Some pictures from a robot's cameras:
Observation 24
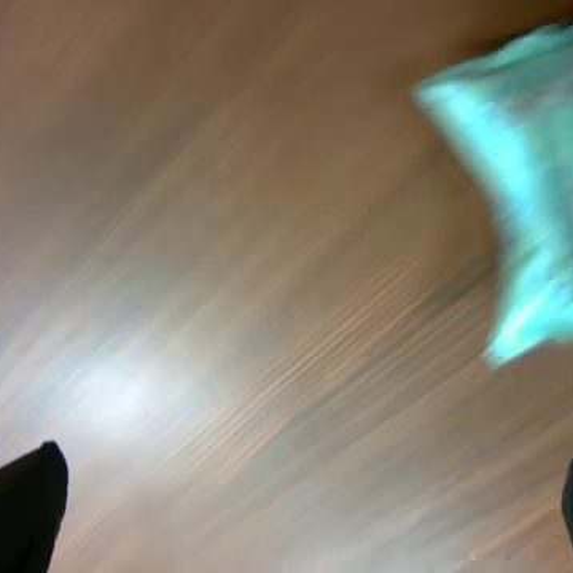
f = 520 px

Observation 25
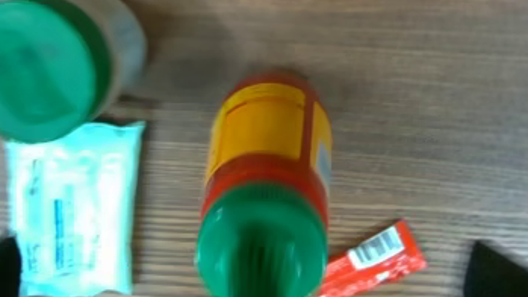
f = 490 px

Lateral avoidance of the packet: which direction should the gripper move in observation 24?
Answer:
Left
